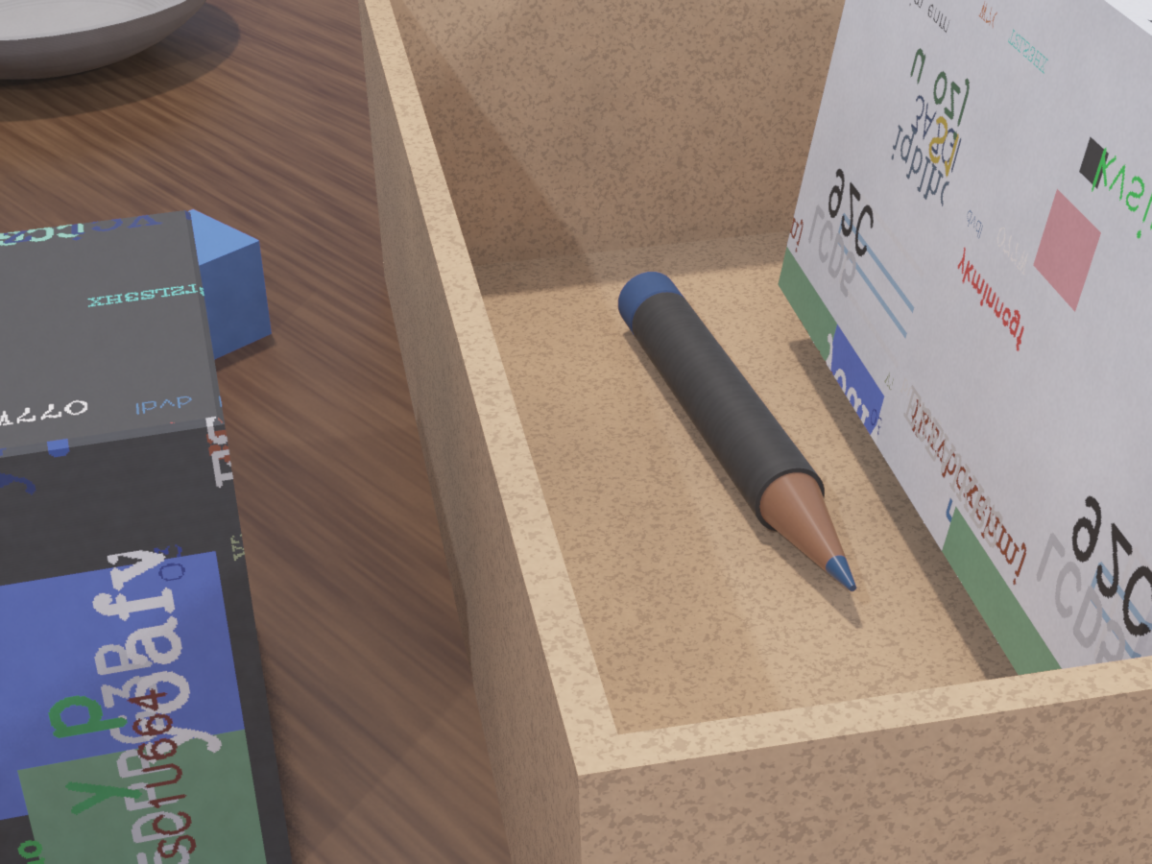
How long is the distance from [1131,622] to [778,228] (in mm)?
208

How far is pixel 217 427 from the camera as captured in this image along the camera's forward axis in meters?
0.232

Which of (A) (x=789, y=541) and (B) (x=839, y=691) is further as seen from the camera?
(A) (x=789, y=541)

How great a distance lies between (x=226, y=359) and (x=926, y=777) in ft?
0.820

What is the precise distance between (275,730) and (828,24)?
212mm

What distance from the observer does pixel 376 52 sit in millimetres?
357

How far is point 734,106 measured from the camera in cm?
42.4

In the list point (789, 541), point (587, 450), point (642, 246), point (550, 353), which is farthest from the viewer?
point (642, 246)

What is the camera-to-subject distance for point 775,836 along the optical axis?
187 millimetres

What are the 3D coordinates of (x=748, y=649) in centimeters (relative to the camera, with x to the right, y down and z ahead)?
(2.9, 3.6, 30.9)

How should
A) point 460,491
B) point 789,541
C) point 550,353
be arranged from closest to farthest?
point 460,491 < point 789,541 < point 550,353

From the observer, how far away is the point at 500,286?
1.390ft

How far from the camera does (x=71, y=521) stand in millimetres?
234

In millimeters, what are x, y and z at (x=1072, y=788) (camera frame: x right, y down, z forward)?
(51, 37, 192)

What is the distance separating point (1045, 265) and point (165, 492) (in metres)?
0.134

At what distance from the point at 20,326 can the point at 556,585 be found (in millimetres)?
94

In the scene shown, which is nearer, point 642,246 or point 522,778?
point 522,778

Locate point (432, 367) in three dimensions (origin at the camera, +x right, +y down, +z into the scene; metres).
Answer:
(-0.024, -0.011, 0.311)

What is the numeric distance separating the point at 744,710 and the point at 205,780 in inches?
3.40

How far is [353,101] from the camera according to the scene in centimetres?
53.2

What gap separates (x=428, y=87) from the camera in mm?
409

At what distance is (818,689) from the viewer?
0.299 meters
